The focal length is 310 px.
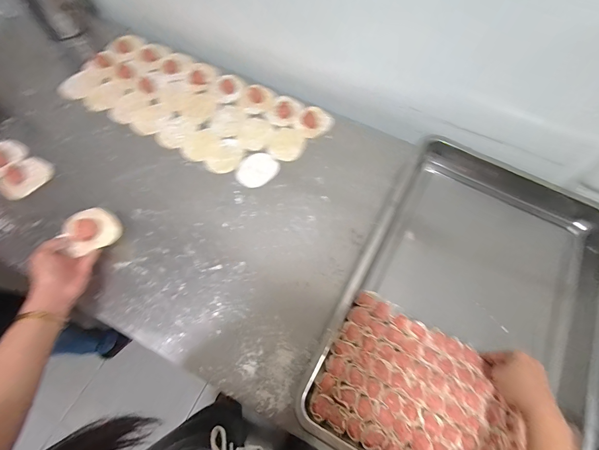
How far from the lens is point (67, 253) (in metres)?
0.51

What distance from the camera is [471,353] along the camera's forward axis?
48.7 cm

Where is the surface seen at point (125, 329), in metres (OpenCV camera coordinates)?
(-0.285, 0.171, 0.508)

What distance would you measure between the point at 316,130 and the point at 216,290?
1.322ft

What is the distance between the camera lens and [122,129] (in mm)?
673

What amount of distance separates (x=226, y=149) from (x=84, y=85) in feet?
1.24

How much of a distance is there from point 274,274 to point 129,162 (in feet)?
1.28

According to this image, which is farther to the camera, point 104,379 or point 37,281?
point 104,379

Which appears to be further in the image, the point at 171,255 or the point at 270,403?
the point at 171,255

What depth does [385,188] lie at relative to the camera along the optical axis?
63.9cm

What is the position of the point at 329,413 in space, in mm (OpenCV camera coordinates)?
(43, 269, 444)

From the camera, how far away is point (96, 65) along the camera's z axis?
2.405 feet

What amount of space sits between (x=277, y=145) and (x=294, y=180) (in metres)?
0.10

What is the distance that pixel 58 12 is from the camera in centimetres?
74.0

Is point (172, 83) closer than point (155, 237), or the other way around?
point (155, 237)

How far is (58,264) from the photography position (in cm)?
46.4

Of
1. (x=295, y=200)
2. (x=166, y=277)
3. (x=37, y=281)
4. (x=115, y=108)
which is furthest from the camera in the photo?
(x=115, y=108)

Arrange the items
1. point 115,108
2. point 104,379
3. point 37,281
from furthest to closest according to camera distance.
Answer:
point 104,379 → point 115,108 → point 37,281

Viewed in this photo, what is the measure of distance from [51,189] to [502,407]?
2.871 feet

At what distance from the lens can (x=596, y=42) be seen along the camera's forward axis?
2.109 feet

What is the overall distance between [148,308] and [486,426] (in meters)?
0.55

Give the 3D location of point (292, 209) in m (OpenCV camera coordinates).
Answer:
(-0.013, -0.031, 0.611)

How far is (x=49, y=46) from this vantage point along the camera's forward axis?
2.519 ft
